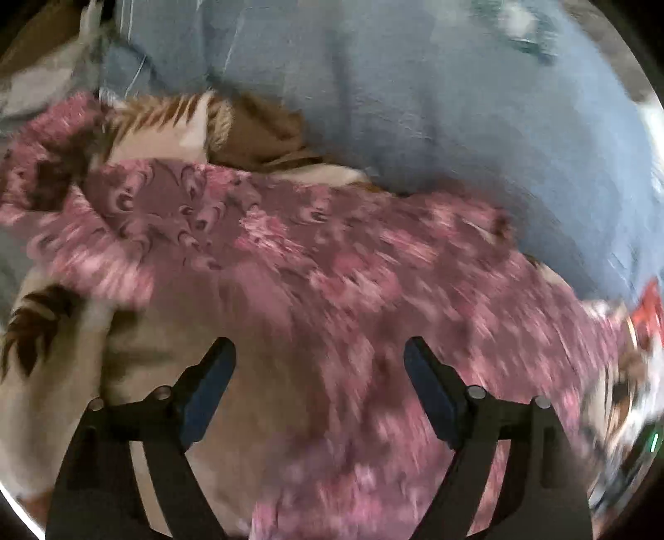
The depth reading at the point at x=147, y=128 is 145 mm.
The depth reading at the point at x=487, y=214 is 265 mm.
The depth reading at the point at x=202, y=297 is 171 mm.
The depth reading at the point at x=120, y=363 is 130 mm.
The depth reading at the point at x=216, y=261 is 184 mm.
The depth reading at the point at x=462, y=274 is 229 mm.
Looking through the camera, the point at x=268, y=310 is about 183 mm away.
